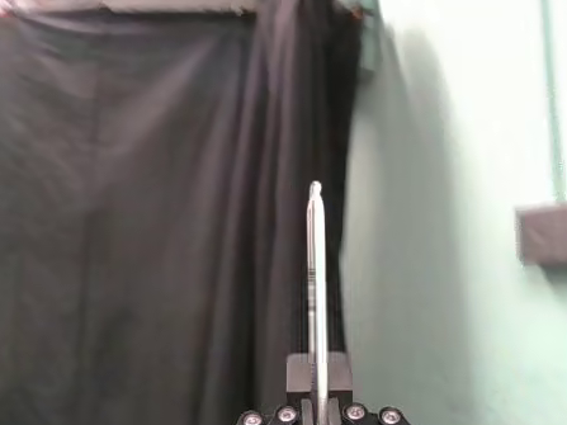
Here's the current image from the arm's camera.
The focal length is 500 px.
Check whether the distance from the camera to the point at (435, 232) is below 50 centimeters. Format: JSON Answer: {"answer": false}
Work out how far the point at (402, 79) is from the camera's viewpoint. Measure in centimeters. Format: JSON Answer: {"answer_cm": 127.2}
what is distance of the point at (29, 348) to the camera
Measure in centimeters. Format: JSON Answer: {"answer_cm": 127.7}
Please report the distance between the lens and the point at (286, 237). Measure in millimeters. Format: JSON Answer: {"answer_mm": 1072}
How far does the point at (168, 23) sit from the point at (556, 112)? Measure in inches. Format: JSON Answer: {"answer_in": 40.8}
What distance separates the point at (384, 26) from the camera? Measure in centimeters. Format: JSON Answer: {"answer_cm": 137.7}
